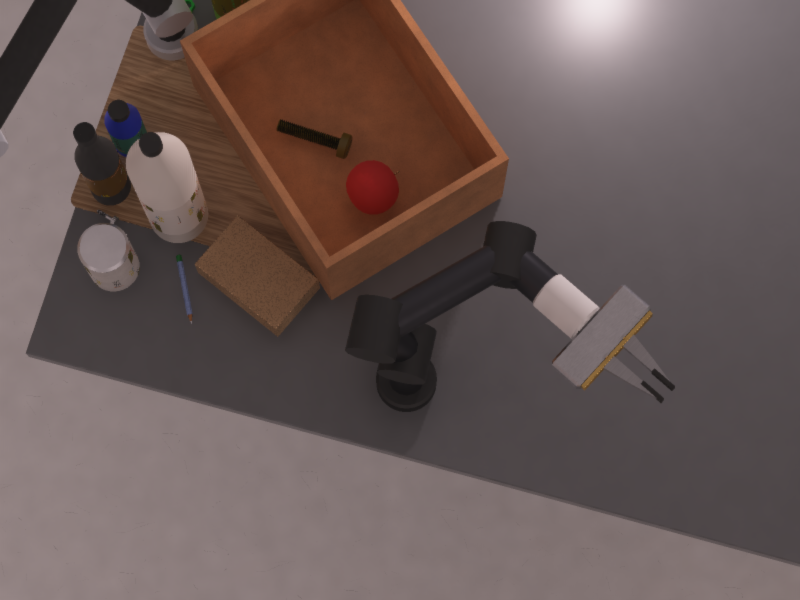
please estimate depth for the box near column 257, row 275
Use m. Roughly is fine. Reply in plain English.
Approximately 2.5 metres.

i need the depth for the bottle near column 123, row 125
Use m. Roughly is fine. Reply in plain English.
2.5 metres.

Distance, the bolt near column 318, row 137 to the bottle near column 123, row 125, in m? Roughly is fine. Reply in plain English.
That's roughly 0.3 metres.

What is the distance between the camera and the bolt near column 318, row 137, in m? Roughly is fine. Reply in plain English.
It's roughly 2.6 metres from the lens.

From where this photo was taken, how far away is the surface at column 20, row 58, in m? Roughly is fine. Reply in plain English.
Depth: 2.3 metres.

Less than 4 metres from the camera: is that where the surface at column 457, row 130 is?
yep

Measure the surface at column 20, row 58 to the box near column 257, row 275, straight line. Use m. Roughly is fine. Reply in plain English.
My estimate is 0.5 metres.

